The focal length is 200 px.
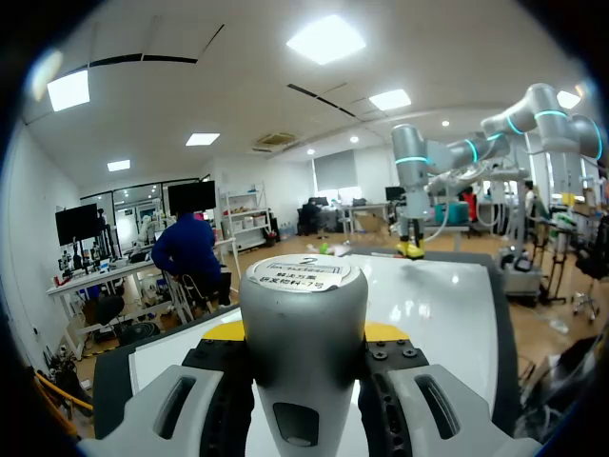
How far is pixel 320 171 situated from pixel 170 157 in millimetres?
4325

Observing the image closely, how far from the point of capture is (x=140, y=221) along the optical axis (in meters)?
4.087

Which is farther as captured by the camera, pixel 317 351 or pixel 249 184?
pixel 249 184

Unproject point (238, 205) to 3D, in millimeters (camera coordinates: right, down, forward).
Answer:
(-1871, -807, 5040)

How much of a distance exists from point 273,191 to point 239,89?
12.115 feet

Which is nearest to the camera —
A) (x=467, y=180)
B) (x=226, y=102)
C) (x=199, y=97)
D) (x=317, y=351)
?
(x=317, y=351)

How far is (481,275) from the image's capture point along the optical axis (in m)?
0.444

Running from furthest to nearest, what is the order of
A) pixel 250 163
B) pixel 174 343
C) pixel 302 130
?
pixel 250 163 > pixel 302 130 > pixel 174 343

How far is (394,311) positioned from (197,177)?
6.320 metres

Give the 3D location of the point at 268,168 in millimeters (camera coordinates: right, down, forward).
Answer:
(-1173, -1929, 5518)

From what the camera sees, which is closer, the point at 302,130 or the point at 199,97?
the point at 199,97

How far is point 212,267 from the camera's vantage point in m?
1.576

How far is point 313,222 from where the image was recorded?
596.1 centimetres

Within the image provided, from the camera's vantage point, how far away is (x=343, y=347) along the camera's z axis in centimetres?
6.7

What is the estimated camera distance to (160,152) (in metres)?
3.237

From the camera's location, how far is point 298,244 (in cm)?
506.3

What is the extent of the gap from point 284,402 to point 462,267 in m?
0.712

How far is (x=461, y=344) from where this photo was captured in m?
0.239

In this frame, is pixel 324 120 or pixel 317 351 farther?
pixel 324 120

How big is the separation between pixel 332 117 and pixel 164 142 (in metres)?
3.346

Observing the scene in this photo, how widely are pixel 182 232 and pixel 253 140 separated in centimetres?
347.3

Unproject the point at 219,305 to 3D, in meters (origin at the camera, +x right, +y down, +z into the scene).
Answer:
(-0.934, 0.719, 1.857)

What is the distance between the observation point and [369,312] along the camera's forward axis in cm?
41.9
